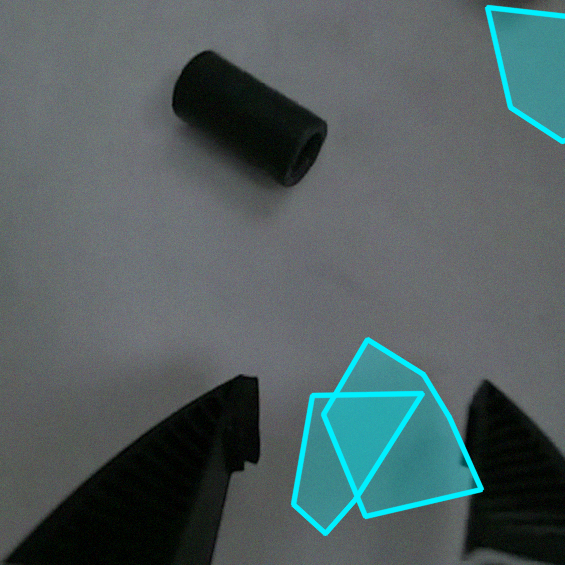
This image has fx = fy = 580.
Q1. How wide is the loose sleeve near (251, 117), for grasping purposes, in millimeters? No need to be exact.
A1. 15 millimeters

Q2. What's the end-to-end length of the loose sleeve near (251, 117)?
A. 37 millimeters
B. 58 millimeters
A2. A

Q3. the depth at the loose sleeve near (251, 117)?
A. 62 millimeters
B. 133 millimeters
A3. B

